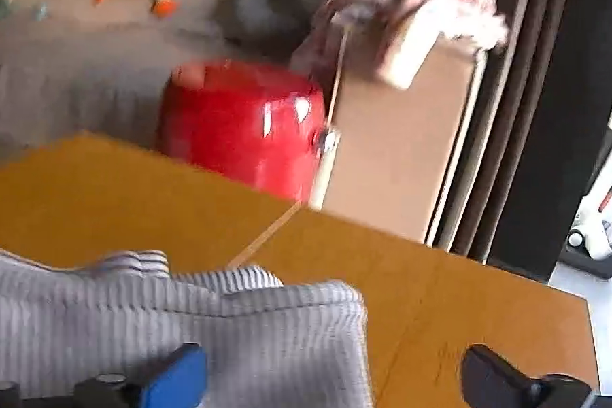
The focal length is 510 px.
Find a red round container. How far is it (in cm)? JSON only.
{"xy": [250, 122], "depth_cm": 66.4}
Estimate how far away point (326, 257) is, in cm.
38.5
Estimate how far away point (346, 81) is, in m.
0.857
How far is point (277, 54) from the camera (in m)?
1.389
